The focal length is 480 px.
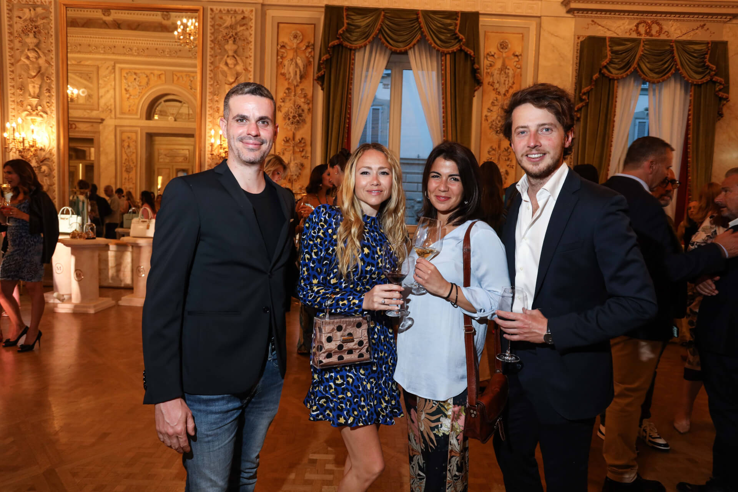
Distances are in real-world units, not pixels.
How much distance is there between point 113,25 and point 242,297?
39.1ft

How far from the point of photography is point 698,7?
7605mm

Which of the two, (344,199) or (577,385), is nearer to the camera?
(577,385)

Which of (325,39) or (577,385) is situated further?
(325,39)

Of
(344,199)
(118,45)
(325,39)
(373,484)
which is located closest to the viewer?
(344,199)

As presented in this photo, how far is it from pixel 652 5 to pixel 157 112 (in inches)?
439

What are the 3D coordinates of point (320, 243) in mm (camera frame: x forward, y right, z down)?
(1954, -199, -12)

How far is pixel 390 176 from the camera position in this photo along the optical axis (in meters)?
2.08

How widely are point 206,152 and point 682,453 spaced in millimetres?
7250

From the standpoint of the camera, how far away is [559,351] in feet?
5.37

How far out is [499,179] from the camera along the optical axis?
13.5ft

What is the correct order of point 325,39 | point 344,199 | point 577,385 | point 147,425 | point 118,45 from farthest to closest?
point 118,45 → point 325,39 → point 147,425 → point 344,199 → point 577,385

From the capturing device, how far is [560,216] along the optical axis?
1.64 m

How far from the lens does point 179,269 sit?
157 centimetres

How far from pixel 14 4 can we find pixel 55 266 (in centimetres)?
446

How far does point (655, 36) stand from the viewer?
775 centimetres

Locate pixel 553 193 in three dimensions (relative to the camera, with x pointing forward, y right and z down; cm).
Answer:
(171, 66, -19)

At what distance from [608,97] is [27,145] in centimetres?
956

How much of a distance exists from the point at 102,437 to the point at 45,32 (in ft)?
24.8

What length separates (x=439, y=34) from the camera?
7598mm

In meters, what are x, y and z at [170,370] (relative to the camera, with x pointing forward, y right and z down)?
(1.56, -0.65, 0.41)

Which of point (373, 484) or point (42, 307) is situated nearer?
point (373, 484)

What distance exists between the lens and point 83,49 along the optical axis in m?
11.7
